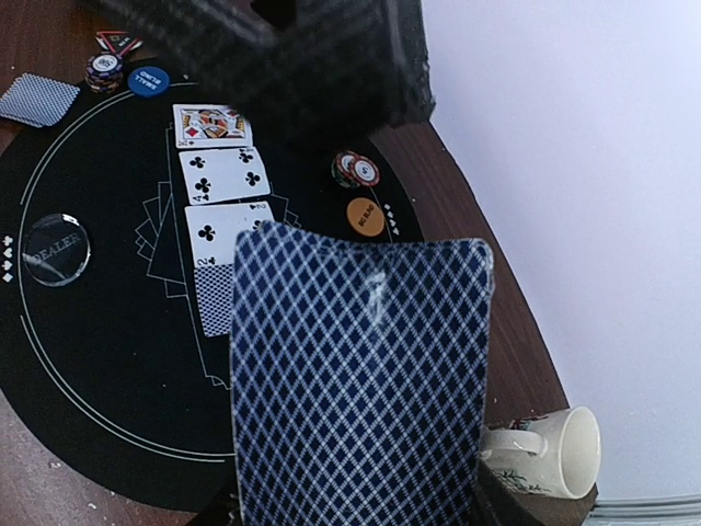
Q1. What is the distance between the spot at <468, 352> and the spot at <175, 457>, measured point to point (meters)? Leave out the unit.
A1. 0.267

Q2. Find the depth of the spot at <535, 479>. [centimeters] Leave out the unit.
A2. 27.4

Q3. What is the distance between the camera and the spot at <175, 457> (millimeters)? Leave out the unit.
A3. 237

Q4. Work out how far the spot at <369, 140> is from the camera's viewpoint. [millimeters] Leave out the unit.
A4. 475

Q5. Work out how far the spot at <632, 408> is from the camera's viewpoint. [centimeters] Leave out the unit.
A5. 43.0

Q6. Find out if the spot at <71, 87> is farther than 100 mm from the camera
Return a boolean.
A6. True

